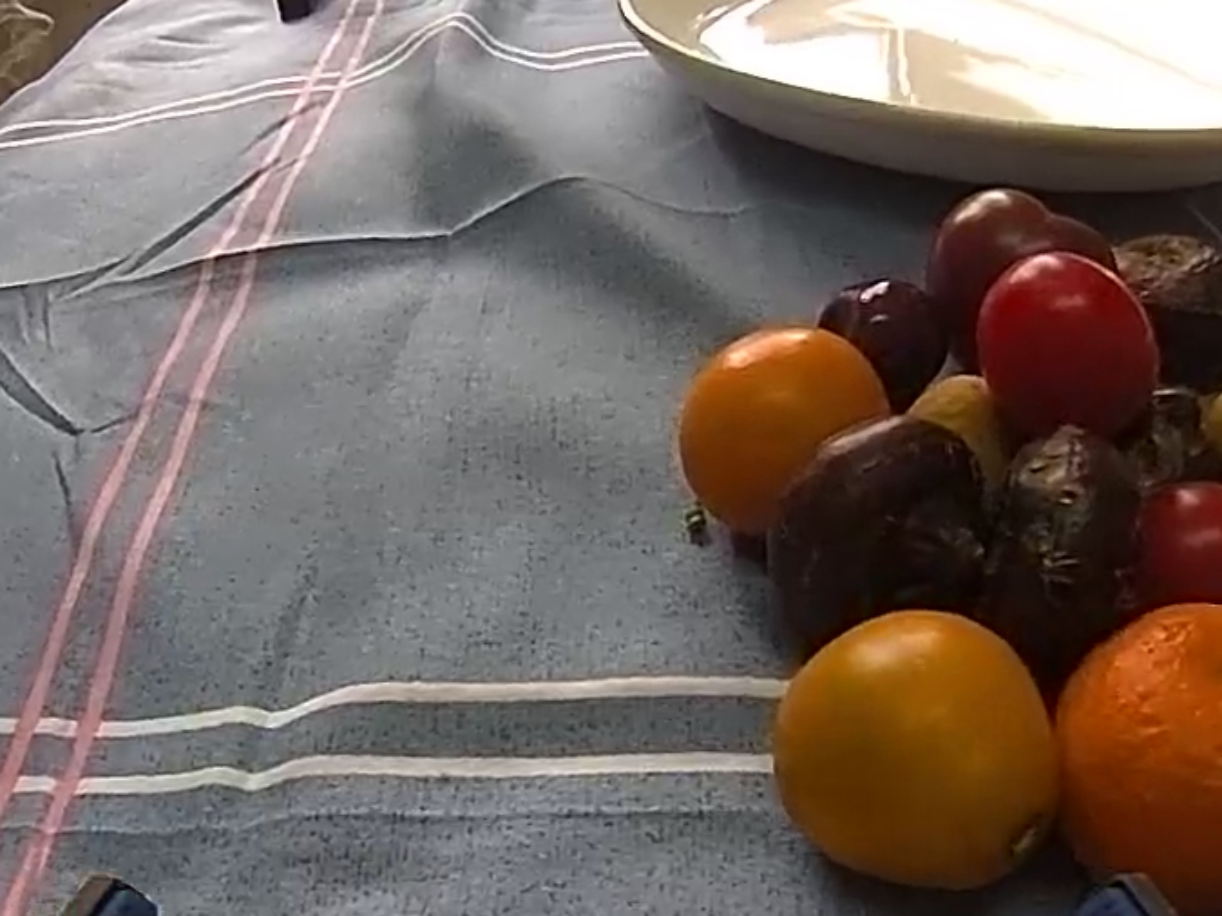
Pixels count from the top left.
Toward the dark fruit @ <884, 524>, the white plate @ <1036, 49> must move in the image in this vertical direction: down.
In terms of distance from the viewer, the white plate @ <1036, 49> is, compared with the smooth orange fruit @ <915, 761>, farther.
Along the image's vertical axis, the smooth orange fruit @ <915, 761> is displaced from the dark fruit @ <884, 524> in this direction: down.
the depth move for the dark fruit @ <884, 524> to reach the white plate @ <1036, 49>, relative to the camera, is farther
